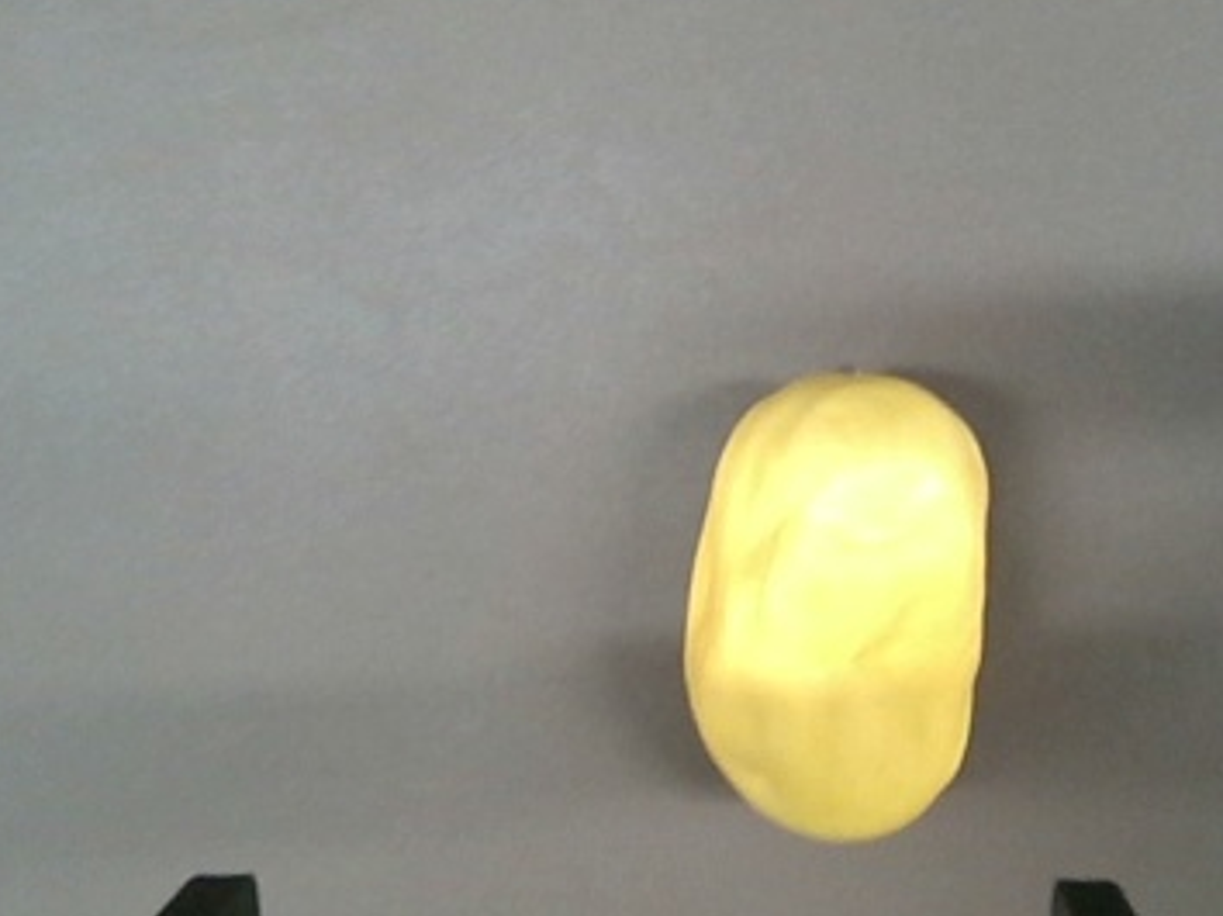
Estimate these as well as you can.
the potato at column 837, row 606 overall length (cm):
8.4
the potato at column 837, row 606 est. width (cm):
5.2
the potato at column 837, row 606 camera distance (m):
0.225
